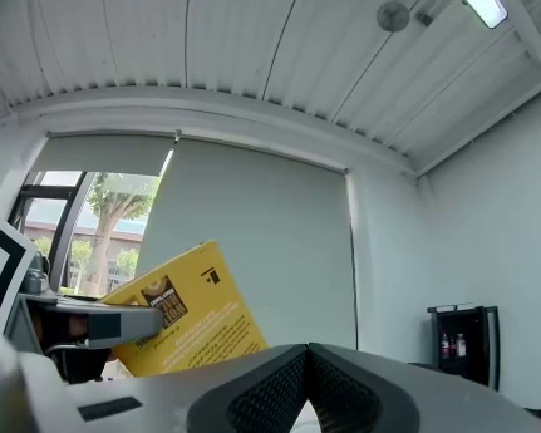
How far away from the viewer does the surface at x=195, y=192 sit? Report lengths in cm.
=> 153.6 cm.
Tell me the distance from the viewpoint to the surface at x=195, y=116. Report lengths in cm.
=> 165.4 cm.
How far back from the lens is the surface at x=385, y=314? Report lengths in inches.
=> 46.2 in.
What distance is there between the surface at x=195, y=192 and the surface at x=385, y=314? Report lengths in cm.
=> 181.2 cm.
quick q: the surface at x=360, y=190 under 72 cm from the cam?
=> No.
